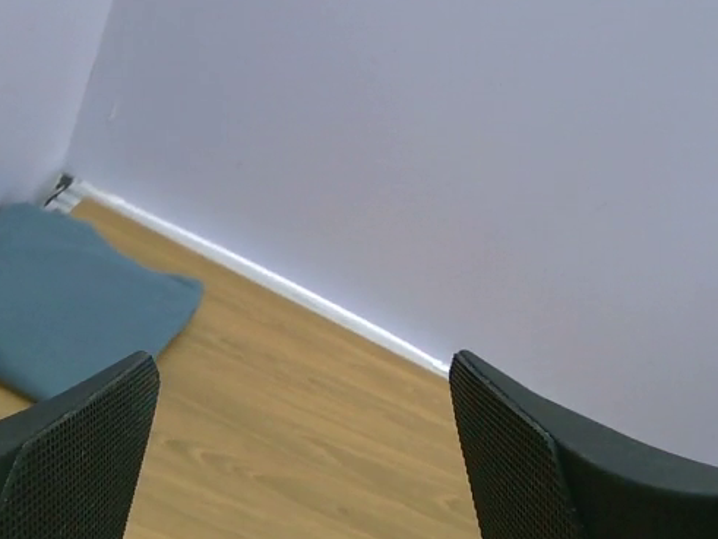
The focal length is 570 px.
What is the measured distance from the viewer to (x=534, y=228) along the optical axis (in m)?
0.79

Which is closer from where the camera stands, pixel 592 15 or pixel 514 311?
pixel 592 15

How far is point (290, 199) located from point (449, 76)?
9.96 inches

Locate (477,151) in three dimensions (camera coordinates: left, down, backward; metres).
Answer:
(-0.147, -0.147, -0.733)

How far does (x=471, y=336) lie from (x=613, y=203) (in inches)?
10.71

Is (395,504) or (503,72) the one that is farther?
(503,72)

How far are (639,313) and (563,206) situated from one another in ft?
0.72

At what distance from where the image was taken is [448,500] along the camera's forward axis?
0.67 meters

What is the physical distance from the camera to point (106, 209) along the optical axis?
0.74m

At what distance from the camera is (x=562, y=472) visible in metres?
0.08

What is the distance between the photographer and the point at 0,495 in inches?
2.97

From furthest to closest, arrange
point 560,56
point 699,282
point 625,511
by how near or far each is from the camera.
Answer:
point 699,282 → point 560,56 → point 625,511

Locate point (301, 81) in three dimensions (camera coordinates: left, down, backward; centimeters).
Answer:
(6.9, -22.6, -69.5)

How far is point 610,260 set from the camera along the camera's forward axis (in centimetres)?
81.0

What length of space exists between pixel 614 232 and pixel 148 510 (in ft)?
2.17

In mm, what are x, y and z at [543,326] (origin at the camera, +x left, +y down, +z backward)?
(-274, 86, -869)

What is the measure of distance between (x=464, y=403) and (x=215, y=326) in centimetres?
57.6

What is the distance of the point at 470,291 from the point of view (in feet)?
2.76

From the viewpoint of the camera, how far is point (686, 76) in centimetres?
68.2

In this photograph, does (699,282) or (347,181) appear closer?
(347,181)

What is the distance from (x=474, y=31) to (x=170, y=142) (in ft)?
1.30

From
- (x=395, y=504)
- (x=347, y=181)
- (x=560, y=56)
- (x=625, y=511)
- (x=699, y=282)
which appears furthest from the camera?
(x=699, y=282)

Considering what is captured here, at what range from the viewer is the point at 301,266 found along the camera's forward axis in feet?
2.70
